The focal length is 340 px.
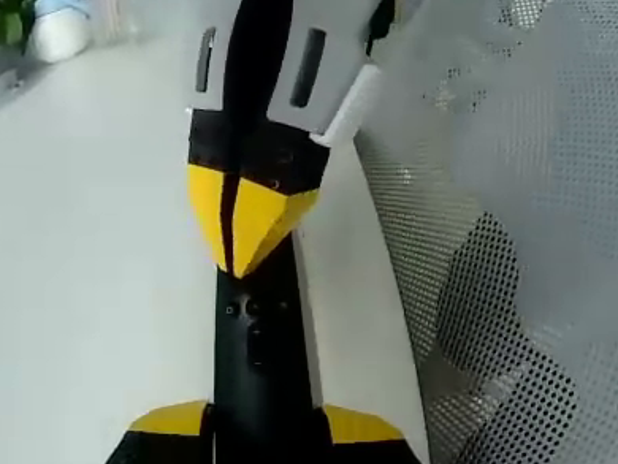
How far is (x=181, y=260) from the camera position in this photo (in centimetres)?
17.1

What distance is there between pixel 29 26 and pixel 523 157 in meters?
0.661

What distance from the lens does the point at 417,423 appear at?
12.3cm

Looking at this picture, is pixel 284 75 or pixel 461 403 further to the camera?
pixel 461 403

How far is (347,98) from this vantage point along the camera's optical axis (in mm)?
96

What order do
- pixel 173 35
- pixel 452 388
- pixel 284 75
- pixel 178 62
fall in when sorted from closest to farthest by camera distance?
1. pixel 284 75
2. pixel 452 388
3. pixel 178 62
4. pixel 173 35

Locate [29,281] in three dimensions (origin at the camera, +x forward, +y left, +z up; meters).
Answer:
(0.146, 0.164, -0.029)

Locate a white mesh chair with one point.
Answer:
(583, 244)

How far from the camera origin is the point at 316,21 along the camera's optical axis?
9.0 cm

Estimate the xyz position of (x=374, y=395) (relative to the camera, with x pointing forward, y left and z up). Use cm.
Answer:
(13.2, -3.0, -7.0)

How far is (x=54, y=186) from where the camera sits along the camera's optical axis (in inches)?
7.92

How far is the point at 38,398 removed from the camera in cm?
10.5

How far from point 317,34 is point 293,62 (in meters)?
0.012

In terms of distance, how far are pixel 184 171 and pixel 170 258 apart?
7.7cm

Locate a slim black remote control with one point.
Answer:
(262, 387)

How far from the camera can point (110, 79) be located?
339 millimetres

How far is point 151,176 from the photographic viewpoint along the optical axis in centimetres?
21.6

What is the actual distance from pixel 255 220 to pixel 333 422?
2.88 inches

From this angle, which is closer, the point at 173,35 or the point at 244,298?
the point at 244,298

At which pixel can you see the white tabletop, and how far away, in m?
[13,292], 0.138 m
